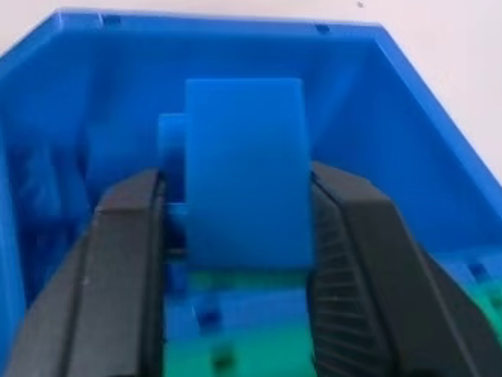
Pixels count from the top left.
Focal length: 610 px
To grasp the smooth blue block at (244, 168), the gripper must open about 18 millimeters.
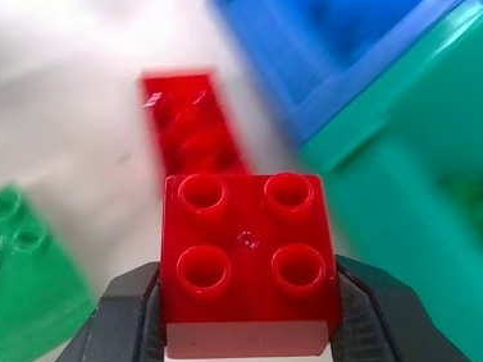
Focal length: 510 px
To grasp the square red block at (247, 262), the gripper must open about 32 millimeters.
